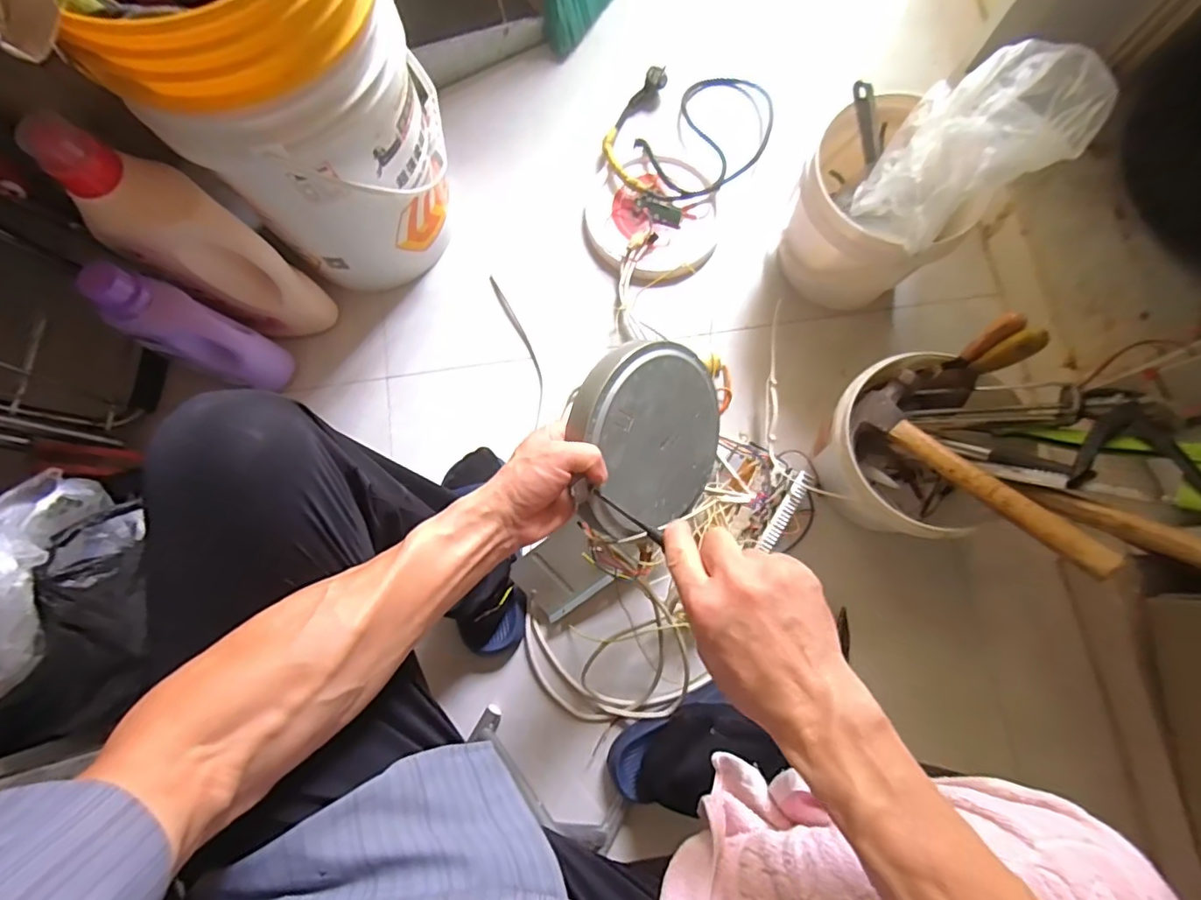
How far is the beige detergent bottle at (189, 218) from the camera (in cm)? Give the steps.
Edges: (16, 136), (337, 320)
True span ≈ 47.4 cm
Span in pixels = sqrt((337 - 16)^2 + (320 - 136)^2) = 370 px
Focal length ≈ 550 px
Distance from the camera = focal length * true span / span in pixels = 550 * 47.4 / 370 = 70.5 cm
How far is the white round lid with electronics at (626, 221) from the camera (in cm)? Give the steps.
Edges: (582, 222), (719, 222)
True span ≈ 22.2 cm
Span in pixels = 719 - 582 = 137 px
Distance from the camera = focal length * true span / span in pixels = 550 * 22.2 / 137 = 89.1 cm
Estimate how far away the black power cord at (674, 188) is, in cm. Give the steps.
Edges: (605, 134), (771, 134)
True span ≈ 27.7 cm
Span in pixels = 771 - 605 = 166 px
Distance from the camera = focal length * true span / span in pixels = 550 * 27.7 / 166 = 91.8 cm
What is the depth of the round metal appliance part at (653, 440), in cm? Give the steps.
Edges: (638, 341), (638, 533)
True span ≈ 18.5 cm
Span in pixels = 533 - 341 = 192 px
Distance from the camera = focal length * true span / span in pixels = 550 * 18.5 / 192 = 53.0 cm
